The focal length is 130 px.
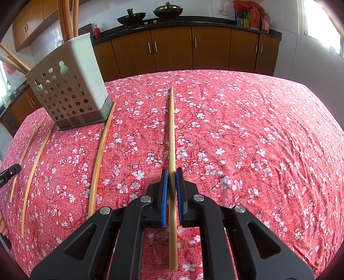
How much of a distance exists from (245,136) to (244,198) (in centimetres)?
8.2

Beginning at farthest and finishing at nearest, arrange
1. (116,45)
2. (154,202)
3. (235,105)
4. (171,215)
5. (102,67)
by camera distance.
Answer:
1. (102,67)
2. (116,45)
3. (235,105)
4. (171,215)
5. (154,202)

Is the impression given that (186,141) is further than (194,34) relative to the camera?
No

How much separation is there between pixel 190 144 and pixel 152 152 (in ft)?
0.15

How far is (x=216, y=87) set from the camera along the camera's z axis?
0.792ft

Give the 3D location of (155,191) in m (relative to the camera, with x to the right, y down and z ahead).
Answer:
(-0.012, 0.036, 0.088)

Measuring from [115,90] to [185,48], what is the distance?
113.9 cm

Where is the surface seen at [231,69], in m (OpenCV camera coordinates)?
(0.681, -0.805, 1.255)

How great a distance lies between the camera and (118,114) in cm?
20.9

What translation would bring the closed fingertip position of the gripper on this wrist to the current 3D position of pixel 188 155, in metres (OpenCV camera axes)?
(0.018, -0.019, 0.016)

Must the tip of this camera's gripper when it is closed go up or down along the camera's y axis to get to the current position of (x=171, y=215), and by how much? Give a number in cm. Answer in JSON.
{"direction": "down", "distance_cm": 2.9}

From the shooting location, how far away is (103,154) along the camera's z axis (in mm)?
155

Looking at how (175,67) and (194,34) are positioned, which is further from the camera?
(175,67)

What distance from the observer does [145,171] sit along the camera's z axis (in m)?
0.14

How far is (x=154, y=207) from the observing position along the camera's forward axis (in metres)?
0.07

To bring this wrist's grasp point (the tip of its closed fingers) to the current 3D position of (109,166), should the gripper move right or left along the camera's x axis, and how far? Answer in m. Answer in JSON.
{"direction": "left", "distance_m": 0.074}

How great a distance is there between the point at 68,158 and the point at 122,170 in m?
0.10

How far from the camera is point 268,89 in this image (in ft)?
0.79

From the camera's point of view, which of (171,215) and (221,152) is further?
(221,152)

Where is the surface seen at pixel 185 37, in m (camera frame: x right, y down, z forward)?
(0.127, -0.965, 0.970)

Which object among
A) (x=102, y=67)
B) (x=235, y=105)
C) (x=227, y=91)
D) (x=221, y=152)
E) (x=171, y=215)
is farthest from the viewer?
(x=102, y=67)

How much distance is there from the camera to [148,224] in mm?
62

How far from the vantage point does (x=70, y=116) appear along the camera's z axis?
18.2 cm

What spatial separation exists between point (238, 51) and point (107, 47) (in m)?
1.35

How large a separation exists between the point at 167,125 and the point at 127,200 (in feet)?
0.35

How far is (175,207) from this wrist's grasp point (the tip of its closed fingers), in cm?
3.2

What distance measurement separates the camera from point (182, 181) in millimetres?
94
